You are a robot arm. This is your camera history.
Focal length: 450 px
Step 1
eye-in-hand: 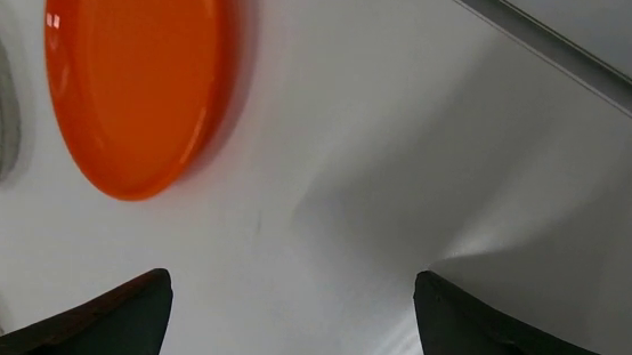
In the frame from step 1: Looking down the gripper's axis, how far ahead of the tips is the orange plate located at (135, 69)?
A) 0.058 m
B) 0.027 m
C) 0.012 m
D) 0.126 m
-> D
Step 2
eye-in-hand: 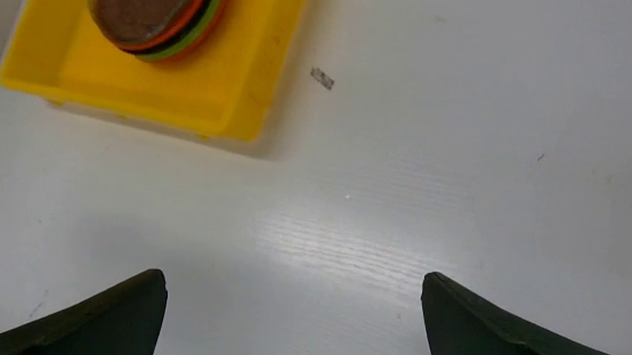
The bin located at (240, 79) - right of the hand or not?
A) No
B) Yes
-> A
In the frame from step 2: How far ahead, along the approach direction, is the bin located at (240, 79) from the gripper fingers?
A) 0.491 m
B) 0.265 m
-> B
